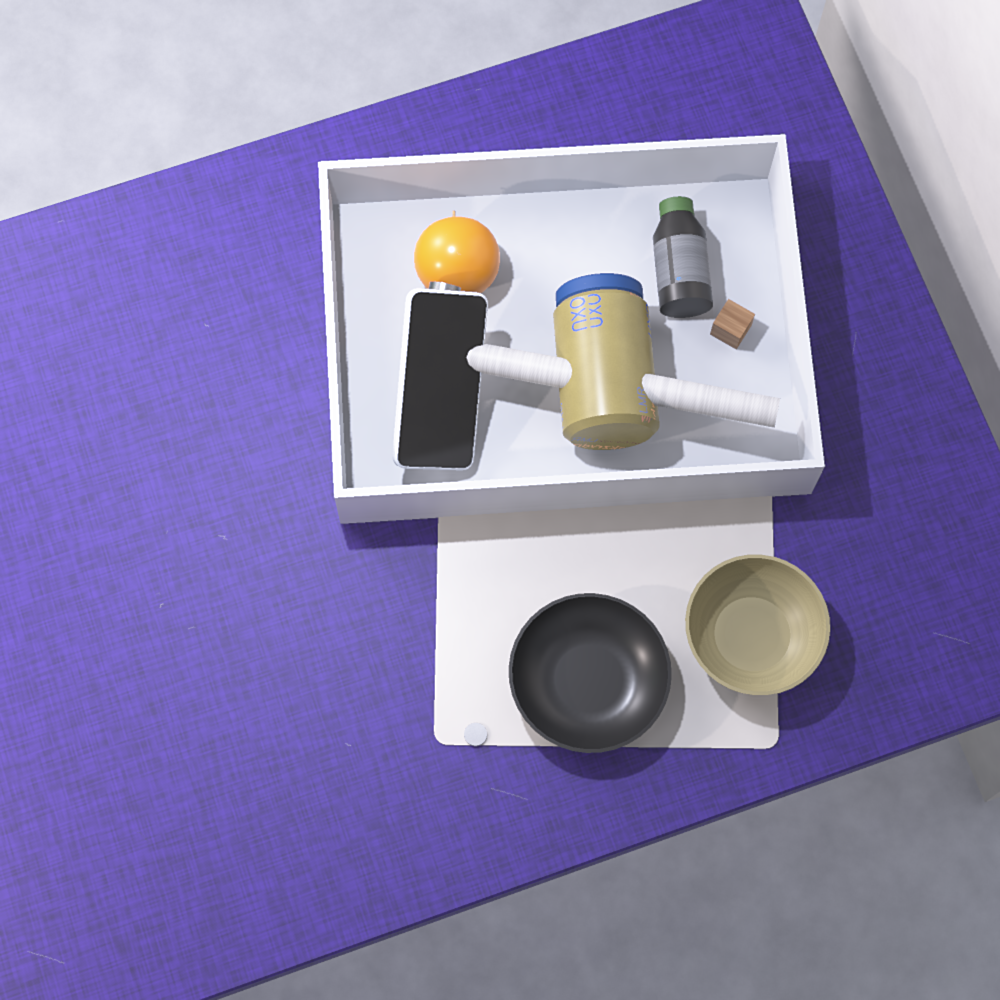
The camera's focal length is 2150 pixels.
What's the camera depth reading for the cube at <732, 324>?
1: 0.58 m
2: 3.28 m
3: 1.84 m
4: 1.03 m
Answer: 3
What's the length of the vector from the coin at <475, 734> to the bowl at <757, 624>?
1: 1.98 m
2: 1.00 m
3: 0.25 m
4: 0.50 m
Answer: 3
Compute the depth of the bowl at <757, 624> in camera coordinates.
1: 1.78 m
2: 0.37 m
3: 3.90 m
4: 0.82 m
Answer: 1
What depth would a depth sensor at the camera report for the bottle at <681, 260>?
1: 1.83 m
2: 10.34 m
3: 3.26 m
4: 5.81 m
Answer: 1
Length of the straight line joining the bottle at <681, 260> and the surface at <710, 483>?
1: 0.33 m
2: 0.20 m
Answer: 2
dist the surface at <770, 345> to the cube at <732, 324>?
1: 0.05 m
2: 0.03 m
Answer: 1
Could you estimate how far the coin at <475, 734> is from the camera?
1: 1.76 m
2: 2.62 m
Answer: 1
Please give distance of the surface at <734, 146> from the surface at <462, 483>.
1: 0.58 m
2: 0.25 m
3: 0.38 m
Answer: 3
